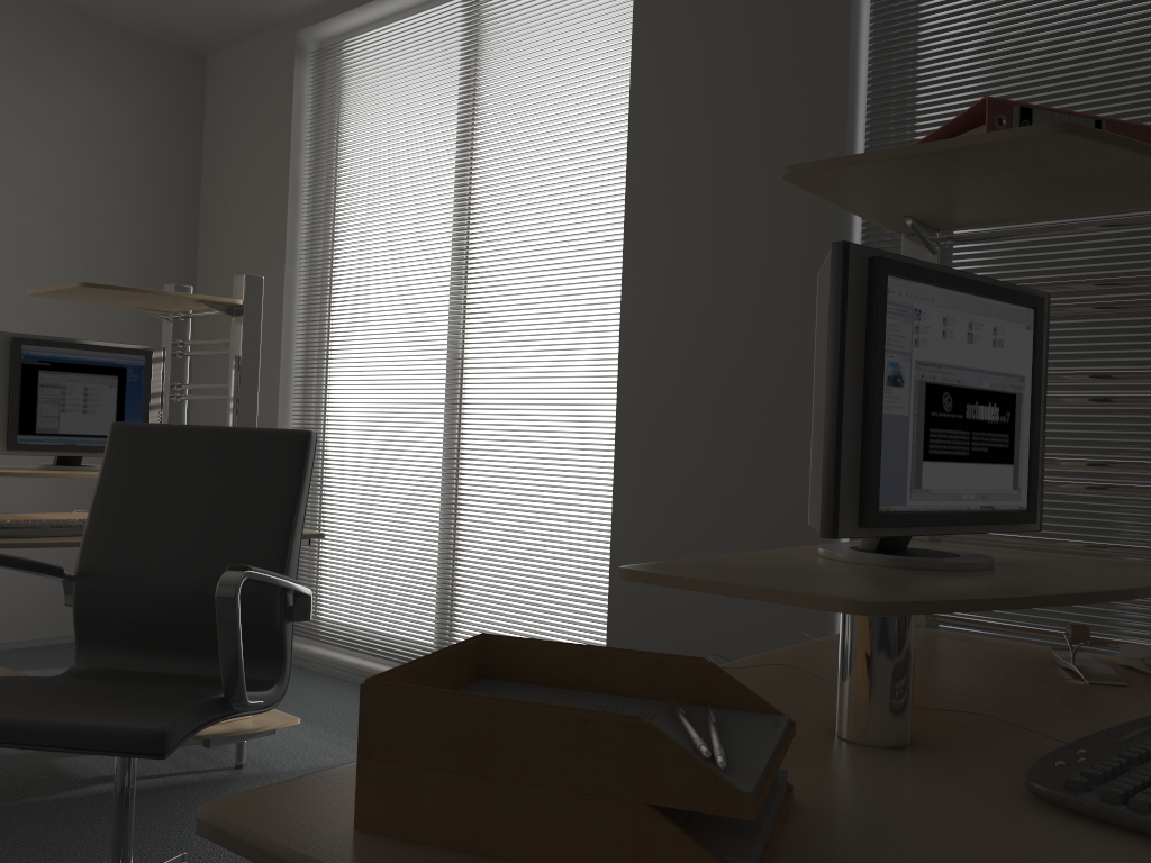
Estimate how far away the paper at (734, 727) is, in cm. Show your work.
Edges: (471, 683), (760, 785)
True size ≈ 25.5 cm
Apparent size = √((760 - 471)² + (785 - 683)²) = 306 px
Focal length ≈ 1000 px
Distance = focal length × true size / apparent size = 1000 × 25.5 / 306 = 83.3 cm
